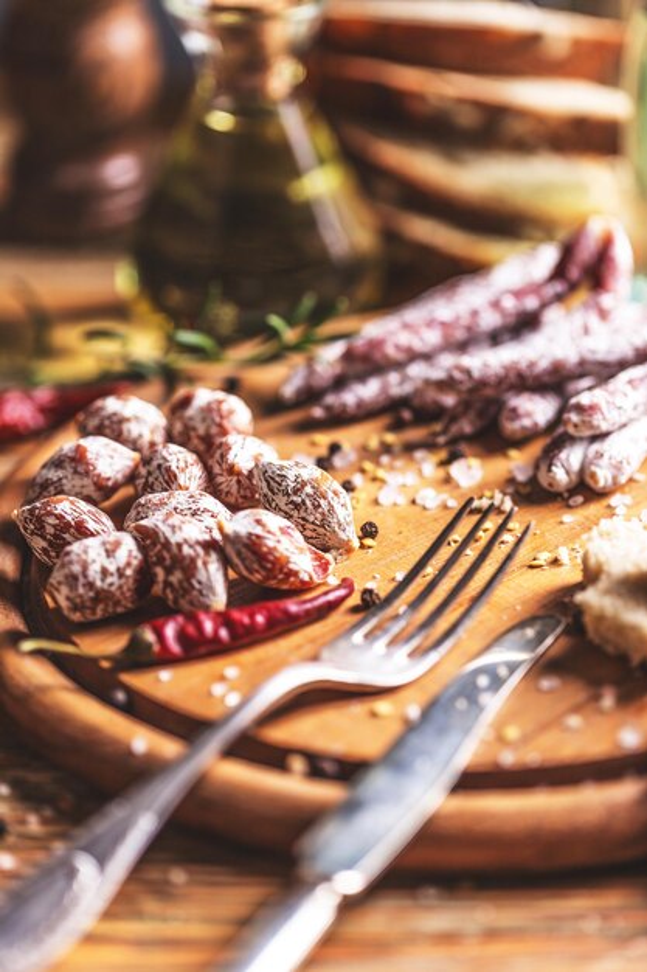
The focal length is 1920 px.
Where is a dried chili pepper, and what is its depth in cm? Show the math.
Pixel: (214, 628)
Opposite edges: (22, 649), (351, 593)
Size in pixels = √((351 - 22)² + (649 - 593)²) = 334 px
Physical size ≈ 8.9 cm
Depth = focal length × physical size / size in pixels = 1920 × 8.9 / 334 = 51.2 cm
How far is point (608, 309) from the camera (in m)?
0.65
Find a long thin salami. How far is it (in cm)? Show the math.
Pixel: (467, 308)
Opposite edges: (281, 392), (619, 243)
Size in pixels = √((619 - 281)² + (392 - 243)²) = 369 px
Physical size ≈ 12.6 cm
Depth = focal length × physical size / size in pixels = 1920 × 12.6 / 369 = 65.6 cm
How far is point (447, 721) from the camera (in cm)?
48.2
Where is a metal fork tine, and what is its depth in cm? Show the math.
Pixel: (430, 584)
Opposite edges: (377, 648), (492, 503)
Size in pixels = √((492 - 377)² + (648 - 503)²) = 185 px
Physical size ≈ 4.9 cm
Depth = focal length × physical size / size in pixels = 1920 × 4.9 / 185 = 50.9 cm
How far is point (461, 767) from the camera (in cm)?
47.6
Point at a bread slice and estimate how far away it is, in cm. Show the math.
Pixel: (477, 104)
Opposite edges: (315, 83), (622, 123)
Size in pixels = √((622 - 315)² + (123 - 83)²) = 310 px
Physical size ≈ 12.5 cm
Depth = focal length × physical size / size in pixels = 1920 × 12.5 / 310 = 77.4 cm
